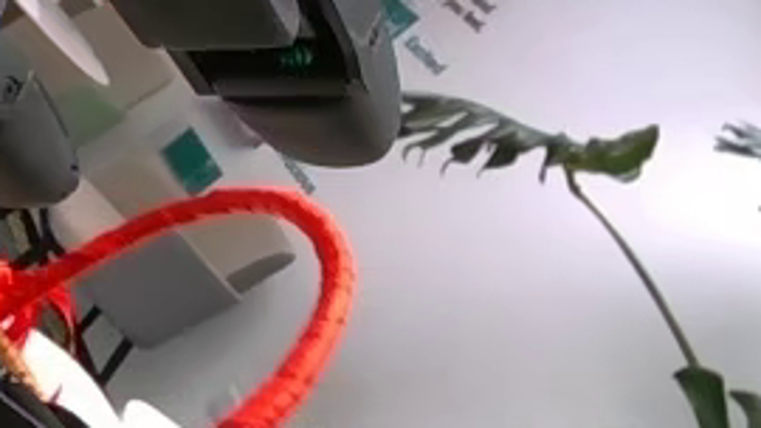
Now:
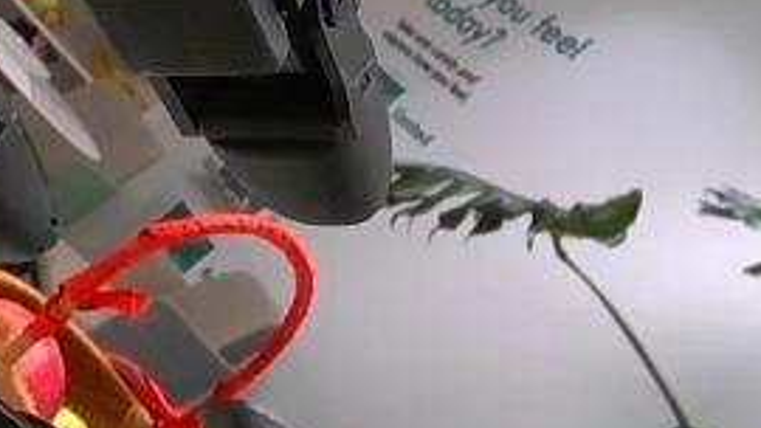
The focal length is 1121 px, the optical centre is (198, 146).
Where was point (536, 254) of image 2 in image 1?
[550, 189]
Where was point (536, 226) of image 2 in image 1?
[550, 160]
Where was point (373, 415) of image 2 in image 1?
[379, 344]
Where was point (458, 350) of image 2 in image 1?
[465, 281]
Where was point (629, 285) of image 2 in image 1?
[643, 222]
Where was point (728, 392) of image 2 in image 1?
[739, 331]
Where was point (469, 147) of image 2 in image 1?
[484, 77]
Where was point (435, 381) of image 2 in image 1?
[442, 312]
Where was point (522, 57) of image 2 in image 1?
out of view
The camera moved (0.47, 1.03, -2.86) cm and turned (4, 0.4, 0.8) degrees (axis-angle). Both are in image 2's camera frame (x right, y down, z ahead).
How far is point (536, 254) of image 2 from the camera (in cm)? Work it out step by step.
Same point in image 1: (550, 189)
Lens distortion: small
Corrected for the turn = (550, 189) rotated by (-4, -0.4, -0.8) degrees = (544, 263)
Disparity in y = 263 - 254 = 9 px, too small to triangulate
Estimated depth ≈ 295.5 cm
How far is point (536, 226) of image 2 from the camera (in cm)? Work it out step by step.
Same point in image 1: (550, 160)
Lens distortion: small
Corrected for the turn = (550, 160) rotated by (-4, -0.4, -0.8) degrees = (543, 233)
Disparity in x = 543 - 536 = 7 px, too small to triangulate
Estimated depth ≈ 202.8 cm
